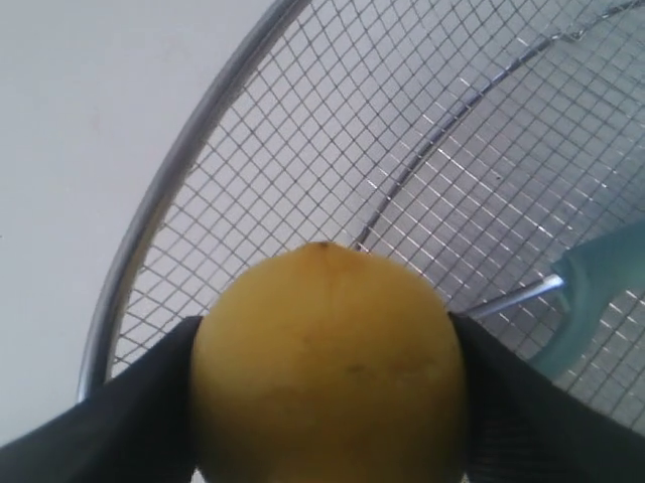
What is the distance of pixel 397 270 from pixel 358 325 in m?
0.02

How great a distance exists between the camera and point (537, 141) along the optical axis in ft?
0.58

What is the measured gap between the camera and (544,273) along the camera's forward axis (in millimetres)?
168

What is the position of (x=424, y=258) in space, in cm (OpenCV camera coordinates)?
(3.7, 1.4, 17.8)

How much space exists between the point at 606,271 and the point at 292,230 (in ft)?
0.35

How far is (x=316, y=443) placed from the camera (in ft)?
0.26

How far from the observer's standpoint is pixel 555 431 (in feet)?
0.23

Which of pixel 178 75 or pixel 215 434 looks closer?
pixel 215 434

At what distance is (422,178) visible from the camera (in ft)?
0.60

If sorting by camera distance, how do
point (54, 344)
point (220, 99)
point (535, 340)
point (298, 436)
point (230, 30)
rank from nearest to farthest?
point (298, 436) < point (220, 99) < point (535, 340) < point (54, 344) < point (230, 30)

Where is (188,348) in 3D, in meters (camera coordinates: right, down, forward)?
(-0.026, 0.025, 0.098)

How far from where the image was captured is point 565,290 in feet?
0.53

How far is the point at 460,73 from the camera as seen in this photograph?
0.19 m

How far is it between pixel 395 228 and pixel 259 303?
3.86 inches

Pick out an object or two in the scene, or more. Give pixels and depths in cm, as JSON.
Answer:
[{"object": "lemon", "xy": [329, 371], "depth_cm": 8.2}]

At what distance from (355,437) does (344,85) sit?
143 mm

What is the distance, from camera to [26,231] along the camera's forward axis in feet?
0.73

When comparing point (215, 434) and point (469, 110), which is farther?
point (469, 110)
